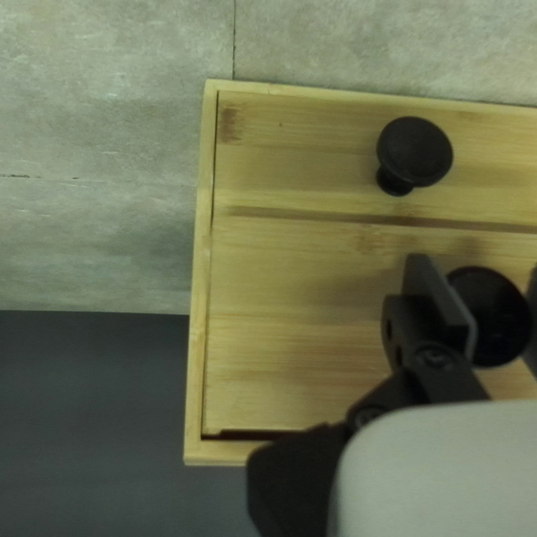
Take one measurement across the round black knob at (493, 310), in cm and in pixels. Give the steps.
Physical size ≈ 2.8 cm
Edge pixels: (480, 266), (509, 361)
Size in pixels = sqrt((509 - 480)^2 + (361 - 266)^2) = 99 px
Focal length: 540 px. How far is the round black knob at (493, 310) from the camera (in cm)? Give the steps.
Depth = focal length * physical size / size in pixels = 540 * 2.8 / 99 = 15.3 cm
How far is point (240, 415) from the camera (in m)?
0.16
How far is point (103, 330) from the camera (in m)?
0.63
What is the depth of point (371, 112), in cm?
24.4
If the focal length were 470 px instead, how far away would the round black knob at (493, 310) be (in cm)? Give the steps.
Depth = focal length * physical size / size in pixels = 470 * 2.8 / 99 = 13.3 cm
